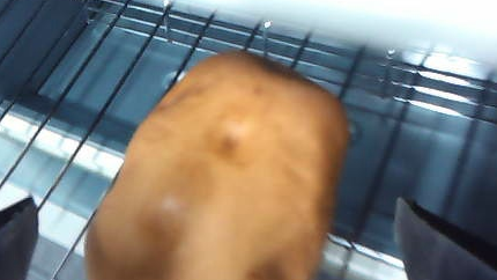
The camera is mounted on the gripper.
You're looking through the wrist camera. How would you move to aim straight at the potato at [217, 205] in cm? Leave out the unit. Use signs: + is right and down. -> [-0.2, -1.0]
